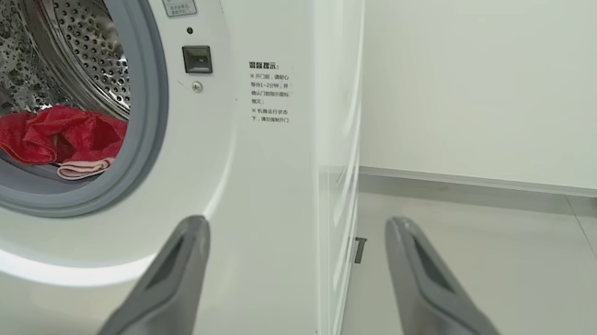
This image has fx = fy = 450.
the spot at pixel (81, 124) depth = 22.2 inches
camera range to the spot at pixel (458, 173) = 37.8 inches
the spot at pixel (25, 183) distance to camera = 18.5 inches
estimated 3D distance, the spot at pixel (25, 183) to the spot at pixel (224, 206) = 9.5 inches
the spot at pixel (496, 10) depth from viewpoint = 31.7 inches
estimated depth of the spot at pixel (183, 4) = 13.3 inches
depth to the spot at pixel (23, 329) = 20.6 inches
